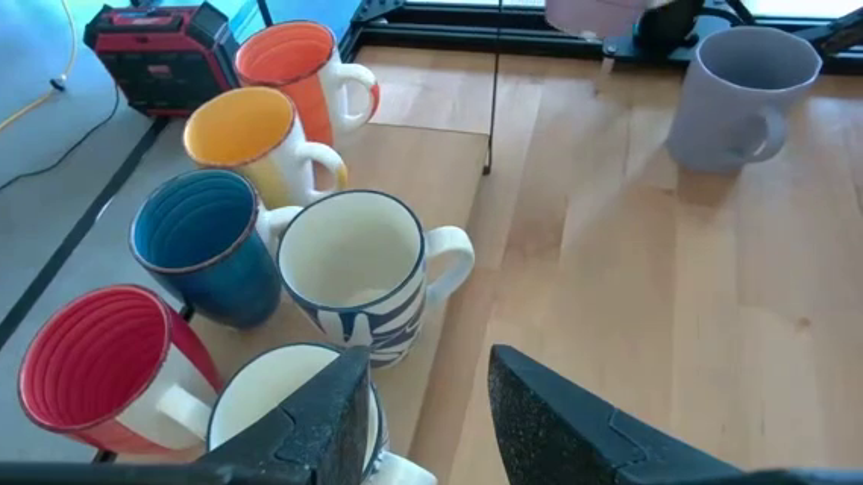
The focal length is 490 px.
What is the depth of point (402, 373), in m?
0.351
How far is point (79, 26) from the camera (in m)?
2.572
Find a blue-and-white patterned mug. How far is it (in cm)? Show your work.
Pixel: (355, 252)
Edge pixels: (319, 326), (410, 209)
Span in the image = sqrt((410 - 319)**2 + (326 - 209)**2) = 148 px
Actual span ~ 8.7 cm
Distance from the camera = focal length * actual span / span in the image = 490 * 8.7 / 148 = 28.8 cm
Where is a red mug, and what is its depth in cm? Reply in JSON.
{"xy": [123, 335], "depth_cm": 30.9}
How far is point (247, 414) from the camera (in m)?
0.241
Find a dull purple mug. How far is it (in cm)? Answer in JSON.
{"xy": [753, 70], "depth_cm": 42.6}
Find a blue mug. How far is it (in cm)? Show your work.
Pixel: (203, 226)
Edge pixels: (184, 300), (249, 184)
Span in the image = sqrt((249 - 184)**2 + (300 - 184)**2) = 133 px
Actual span ~ 8.8 cm
Distance from the camera = focal length * actual span / span in the image = 490 * 8.8 / 133 = 32.4 cm
